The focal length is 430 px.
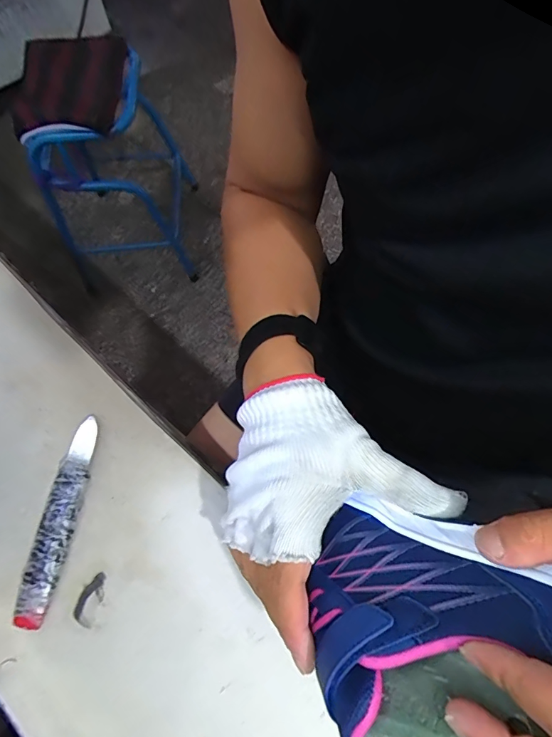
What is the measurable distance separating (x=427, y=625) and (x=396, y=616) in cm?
1.6

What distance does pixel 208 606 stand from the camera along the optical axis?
0.341m

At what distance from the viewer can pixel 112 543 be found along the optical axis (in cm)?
36.0

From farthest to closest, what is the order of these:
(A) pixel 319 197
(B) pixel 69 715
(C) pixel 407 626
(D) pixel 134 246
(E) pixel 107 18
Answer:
(E) pixel 107 18, (D) pixel 134 246, (A) pixel 319 197, (B) pixel 69 715, (C) pixel 407 626

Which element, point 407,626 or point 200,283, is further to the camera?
point 200,283

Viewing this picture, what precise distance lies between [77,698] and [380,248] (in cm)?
39.5

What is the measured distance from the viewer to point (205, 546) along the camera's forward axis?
1.183ft

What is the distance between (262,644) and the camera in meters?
0.331

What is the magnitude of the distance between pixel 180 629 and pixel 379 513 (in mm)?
191

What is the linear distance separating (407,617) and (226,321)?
3.633 ft

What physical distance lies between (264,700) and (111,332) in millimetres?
1109

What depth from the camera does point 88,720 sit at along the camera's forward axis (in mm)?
311

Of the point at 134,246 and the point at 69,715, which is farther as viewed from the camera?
the point at 134,246

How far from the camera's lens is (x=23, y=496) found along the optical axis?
372 millimetres

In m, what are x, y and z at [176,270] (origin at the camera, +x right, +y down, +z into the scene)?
(-0.313, -0.310, 1.350)

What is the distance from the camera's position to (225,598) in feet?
1.129

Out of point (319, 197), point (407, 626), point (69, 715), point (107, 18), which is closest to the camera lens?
point (407, 626)

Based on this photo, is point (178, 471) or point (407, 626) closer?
point (407, 626)

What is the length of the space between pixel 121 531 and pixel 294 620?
19.1 centimetres

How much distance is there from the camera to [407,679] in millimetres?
203

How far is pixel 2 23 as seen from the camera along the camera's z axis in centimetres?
150.0

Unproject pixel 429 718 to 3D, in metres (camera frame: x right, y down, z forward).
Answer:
(0.067, 0.154, 0.188)

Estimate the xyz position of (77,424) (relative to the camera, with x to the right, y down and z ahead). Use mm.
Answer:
(-181, 51, 389)
